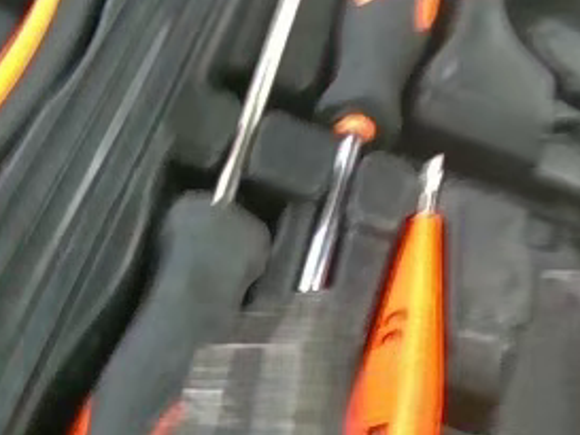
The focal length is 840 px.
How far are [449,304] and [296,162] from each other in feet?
0.146

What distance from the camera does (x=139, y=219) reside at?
0.536 ft

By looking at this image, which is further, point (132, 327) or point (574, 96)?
point (574, 96)

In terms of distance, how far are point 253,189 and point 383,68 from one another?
0.050m

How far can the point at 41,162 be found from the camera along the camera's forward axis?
0.160m

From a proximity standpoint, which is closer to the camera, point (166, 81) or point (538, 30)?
point (166, 81)

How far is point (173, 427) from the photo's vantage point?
0.217 feet

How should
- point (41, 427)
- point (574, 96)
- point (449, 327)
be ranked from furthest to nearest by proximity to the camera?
point (574, 96) → point (449, 327) → point (41, 427)

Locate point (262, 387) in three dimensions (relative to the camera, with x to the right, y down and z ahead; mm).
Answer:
(-2, 14, 69)

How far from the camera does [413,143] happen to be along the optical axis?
0.687 feet

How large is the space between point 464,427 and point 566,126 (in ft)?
0.311

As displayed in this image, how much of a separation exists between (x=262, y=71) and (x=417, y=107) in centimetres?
3.9

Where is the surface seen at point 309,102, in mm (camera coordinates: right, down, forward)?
(5, -28, 208)

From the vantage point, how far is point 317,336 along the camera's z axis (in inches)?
3.05

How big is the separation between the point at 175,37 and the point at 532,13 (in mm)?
113

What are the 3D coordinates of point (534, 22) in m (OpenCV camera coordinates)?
(0.071, -0.057, 0.243)

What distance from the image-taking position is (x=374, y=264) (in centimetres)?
17.4

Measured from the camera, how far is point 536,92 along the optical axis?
8.56 inches

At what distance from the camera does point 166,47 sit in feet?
0.607

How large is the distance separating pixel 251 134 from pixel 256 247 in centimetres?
3.3

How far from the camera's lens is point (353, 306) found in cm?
16.8

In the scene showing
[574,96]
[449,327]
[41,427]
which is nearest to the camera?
[41,427]
